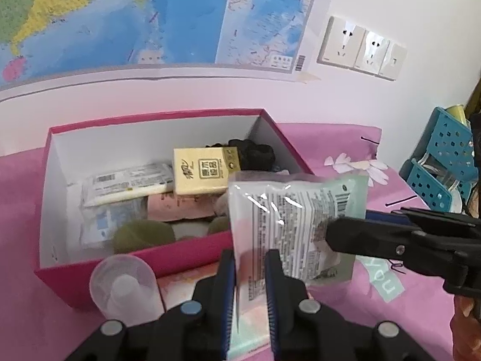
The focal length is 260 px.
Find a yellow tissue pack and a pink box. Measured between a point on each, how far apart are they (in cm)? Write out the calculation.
Yellow tissue pack: at (203, 170), depth ≈ 27.3 cm
Pink box: at (84, 149), depth ≈ 26.7 cm
Difference in the image plane ≈ 15.6 cm
Depth difference = 27.3 − 26.7 = 0.6 cm
Distance = √(difference in the image plane² + depth difference²) = √(15.6² + 0.6²) = 15.6 cm
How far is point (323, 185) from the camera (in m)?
0.14
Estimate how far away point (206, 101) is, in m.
0.36
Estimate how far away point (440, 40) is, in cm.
46.1
